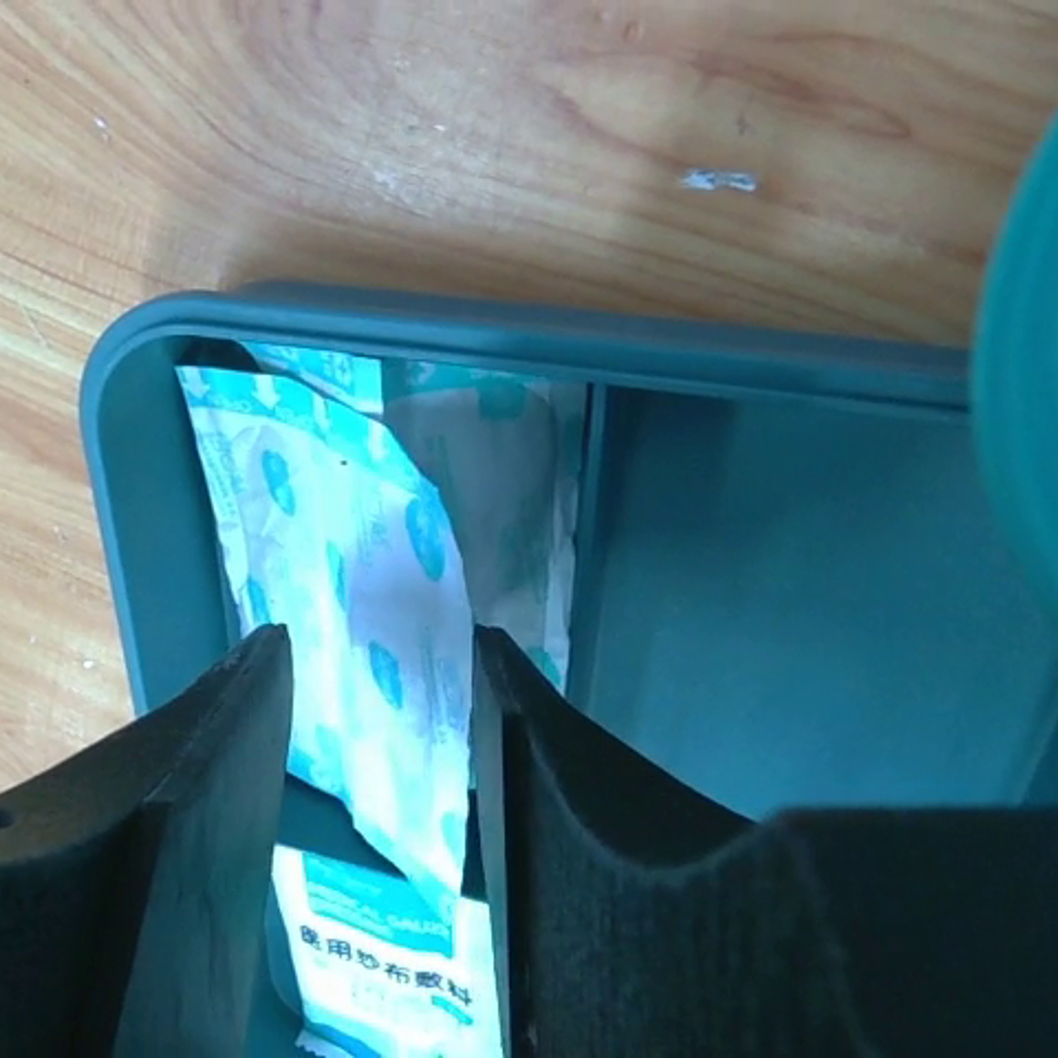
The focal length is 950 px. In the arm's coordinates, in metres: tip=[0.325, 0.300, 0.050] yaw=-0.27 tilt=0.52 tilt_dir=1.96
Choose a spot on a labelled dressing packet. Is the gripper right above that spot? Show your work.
Labelled dressing packet: at (344, 567)
Going straight down, the gripper lands at: (385, 638)
Gap right in the image: about -0.007 m
Gap up in the image: about 0.011 m
Image right, in the arm's axes = (cos(yaw), sin(yaw)) = (cos(-0.27), sin(-0.27)) = (0.964, -0.267)
Image up, in the arm's axes = (-sin(yaw), cos(yaw)) = (0.267, 0.964)
Move = gap right * image right + gap up * image up = -0.007 * (0.964, -0.267) + 0.011 * (0.267, 0.964) = (-0.004, 0.012) m
Target = tip + move = (0.325, 0.300) + (-0.004, 0.012) = (0.321, 0.312) m
Length of the move = sqrt((-0.004)^2 + 0.012^2) = 0.013 m
Lined up (within 0.02 m)? 0.013 < 0.02, so yes
